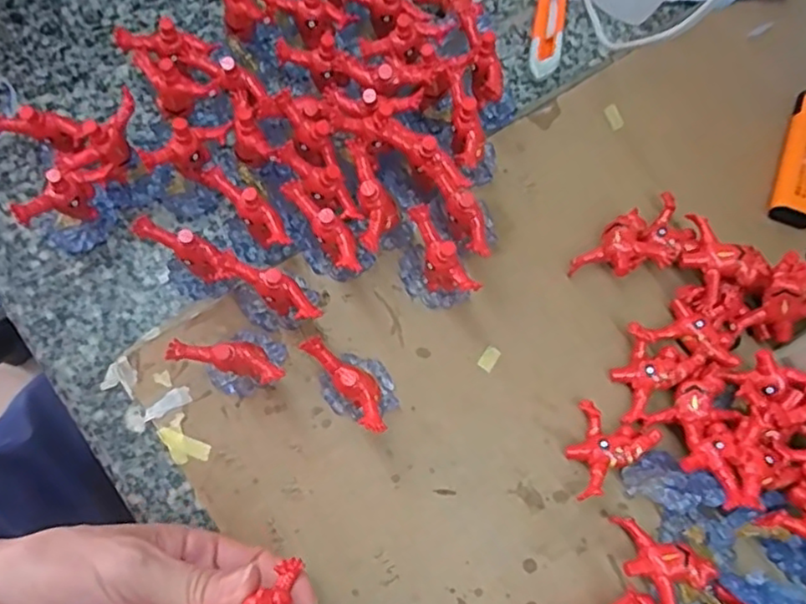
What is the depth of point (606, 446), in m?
0.302
